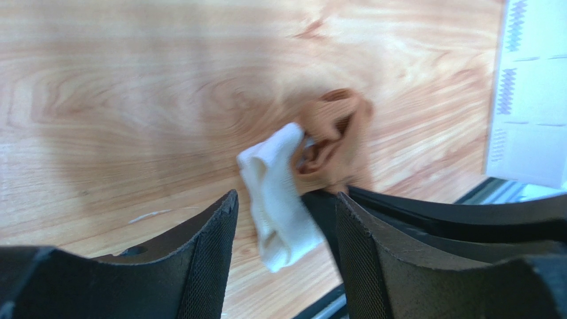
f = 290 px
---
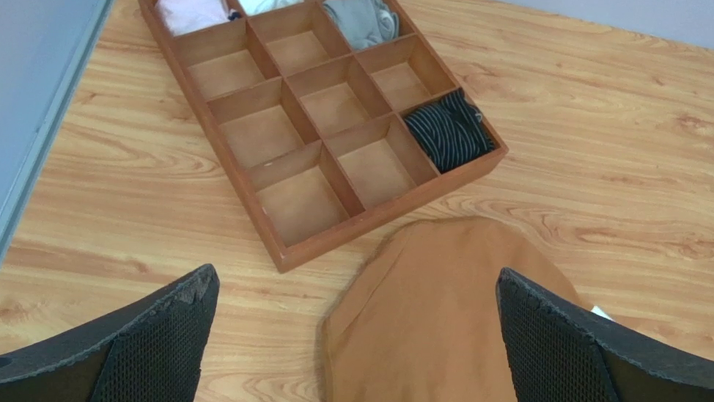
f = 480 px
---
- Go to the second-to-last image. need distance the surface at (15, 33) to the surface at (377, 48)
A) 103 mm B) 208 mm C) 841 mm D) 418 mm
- B)
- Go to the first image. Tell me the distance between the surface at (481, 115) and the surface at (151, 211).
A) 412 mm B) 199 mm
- A)
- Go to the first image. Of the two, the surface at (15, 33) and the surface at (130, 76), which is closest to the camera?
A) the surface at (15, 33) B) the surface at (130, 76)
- A)
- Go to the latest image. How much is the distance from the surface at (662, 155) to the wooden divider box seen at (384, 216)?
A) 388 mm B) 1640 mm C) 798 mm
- A)
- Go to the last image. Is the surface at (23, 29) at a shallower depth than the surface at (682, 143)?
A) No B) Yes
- B)
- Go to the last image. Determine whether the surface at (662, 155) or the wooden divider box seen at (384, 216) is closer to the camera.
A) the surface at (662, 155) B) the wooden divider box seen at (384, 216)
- B)
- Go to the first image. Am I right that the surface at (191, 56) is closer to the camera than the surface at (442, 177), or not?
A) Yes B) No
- A)
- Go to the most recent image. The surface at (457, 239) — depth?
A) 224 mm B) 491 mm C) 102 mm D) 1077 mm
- B)
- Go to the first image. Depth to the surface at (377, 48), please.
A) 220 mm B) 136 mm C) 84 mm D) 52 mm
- A)
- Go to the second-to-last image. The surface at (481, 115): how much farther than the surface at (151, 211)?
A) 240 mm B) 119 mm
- A)
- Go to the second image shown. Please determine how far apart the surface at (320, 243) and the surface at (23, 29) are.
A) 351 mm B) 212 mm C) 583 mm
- A)
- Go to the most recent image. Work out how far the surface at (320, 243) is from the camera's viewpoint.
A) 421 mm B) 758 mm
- A)
